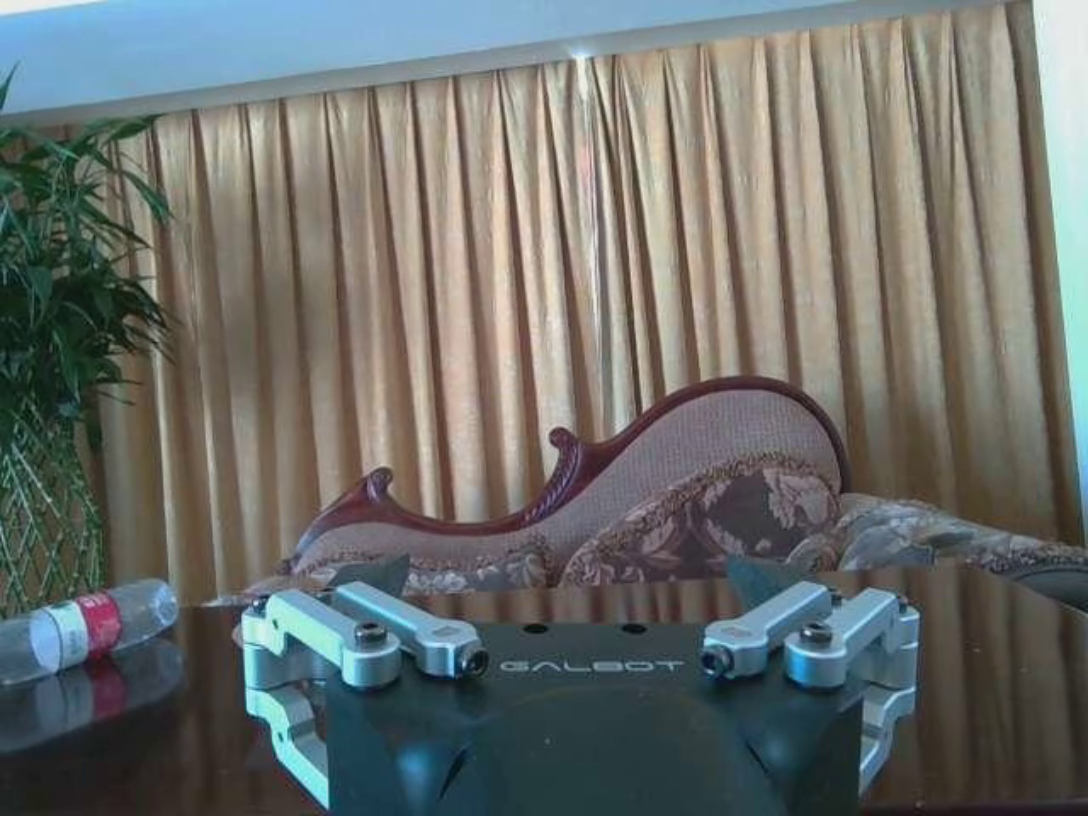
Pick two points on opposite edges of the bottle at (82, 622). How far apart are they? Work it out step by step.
True size: about 6.1 cm
Edges: (75, 599), (93, 657)
Size in pixels = sqrt((93 - 75)^2 + (657 - 599)^2) = 61 px
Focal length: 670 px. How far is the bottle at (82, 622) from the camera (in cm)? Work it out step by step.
Distance = focal length * true size / size in pixels = 670 * 6.1 / 61 = 67.0 cm
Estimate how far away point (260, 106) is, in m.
2.630
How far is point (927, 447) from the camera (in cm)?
241.4
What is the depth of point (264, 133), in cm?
263.0
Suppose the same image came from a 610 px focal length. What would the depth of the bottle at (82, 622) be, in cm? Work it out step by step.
Distance = focal length * true size / size in pixels = 610 * 6.1 / 61 = 61.0 cm
